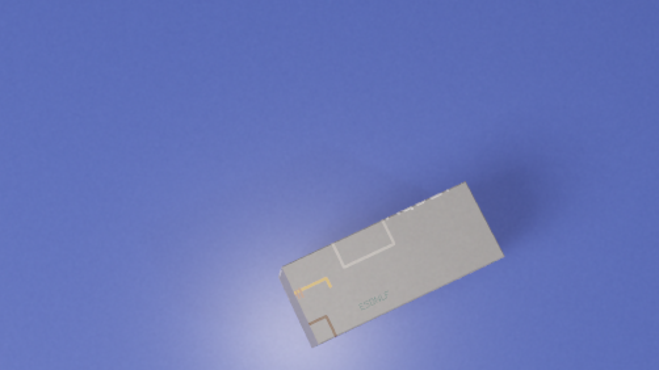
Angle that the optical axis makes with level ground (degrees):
77 degrees
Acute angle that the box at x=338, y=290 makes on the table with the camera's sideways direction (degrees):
26 degrees
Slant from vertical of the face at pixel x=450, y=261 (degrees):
90 degrees
